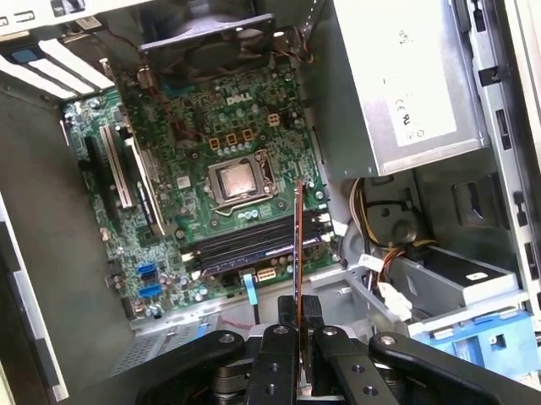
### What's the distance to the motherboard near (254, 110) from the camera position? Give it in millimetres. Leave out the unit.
350

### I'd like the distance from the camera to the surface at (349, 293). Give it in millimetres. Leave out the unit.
393

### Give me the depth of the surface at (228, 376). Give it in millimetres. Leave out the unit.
103

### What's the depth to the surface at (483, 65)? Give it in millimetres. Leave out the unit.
217

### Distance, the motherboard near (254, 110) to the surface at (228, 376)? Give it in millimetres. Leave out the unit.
291

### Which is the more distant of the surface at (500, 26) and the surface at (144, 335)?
surface at (144, 335)

